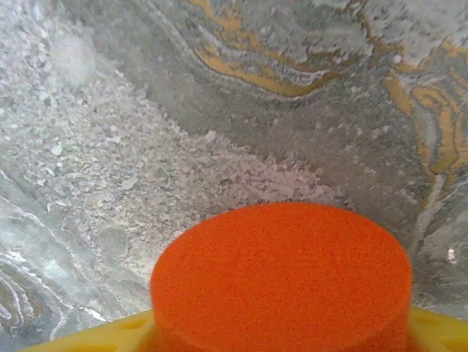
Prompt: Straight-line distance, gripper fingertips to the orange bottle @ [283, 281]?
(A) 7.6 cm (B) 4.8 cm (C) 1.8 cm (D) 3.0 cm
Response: D

